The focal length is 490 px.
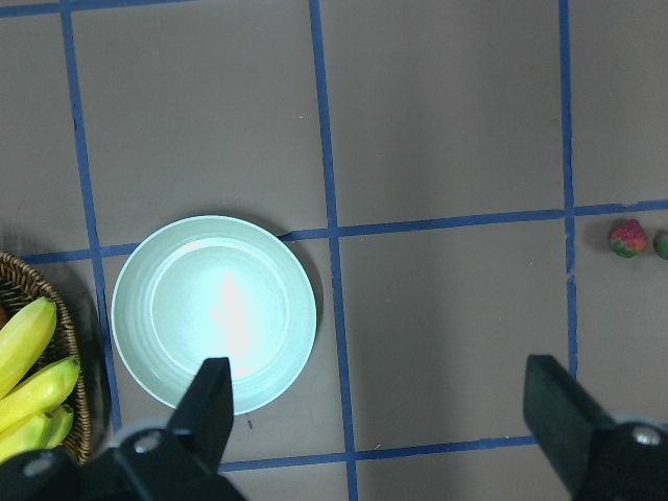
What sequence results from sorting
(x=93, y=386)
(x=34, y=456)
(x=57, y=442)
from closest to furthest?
(x=34, y=456), (x=57, y=442), (x=93, y=386)

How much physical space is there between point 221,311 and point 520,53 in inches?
15.27

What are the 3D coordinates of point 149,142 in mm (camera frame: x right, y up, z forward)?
(-188, 104, 475)

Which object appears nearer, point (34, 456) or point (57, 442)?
point (34, 456)

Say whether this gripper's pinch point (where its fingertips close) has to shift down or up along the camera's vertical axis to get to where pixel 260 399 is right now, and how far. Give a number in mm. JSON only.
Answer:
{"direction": "down", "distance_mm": 110}

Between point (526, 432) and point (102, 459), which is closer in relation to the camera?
point (102, 459)

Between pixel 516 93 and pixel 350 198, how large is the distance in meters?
0.192

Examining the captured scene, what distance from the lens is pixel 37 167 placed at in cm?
47.5

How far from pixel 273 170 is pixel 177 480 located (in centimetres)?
41.6

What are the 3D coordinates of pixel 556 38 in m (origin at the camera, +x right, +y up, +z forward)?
(0.208, 0.205, 0.473)

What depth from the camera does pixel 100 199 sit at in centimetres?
48.0

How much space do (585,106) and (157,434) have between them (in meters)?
0.503

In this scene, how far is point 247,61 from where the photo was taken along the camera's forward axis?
1.541ft

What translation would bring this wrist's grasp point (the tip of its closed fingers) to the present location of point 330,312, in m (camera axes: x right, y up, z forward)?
(-0.024, -0.026, 0.337)

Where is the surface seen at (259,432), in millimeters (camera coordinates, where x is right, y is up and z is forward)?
(-86, -192, 508)

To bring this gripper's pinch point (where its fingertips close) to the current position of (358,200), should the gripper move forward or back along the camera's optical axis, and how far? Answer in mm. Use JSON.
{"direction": "forward", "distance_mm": 326}

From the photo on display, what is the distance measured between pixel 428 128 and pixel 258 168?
0.563 ft

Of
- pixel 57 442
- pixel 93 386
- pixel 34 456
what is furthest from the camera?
pixel 93 386

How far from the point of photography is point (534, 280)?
498 millimetres

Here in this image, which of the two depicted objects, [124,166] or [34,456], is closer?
[34,456]

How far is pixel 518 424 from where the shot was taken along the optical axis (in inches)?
20.21

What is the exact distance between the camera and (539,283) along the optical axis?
1.634 feet

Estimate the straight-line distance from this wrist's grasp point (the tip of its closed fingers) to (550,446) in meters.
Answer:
0.055

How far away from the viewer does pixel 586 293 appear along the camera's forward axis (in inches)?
19.70

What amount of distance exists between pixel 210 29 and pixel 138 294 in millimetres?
266

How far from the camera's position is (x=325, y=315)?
1.629 ft

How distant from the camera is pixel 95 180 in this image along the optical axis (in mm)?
478
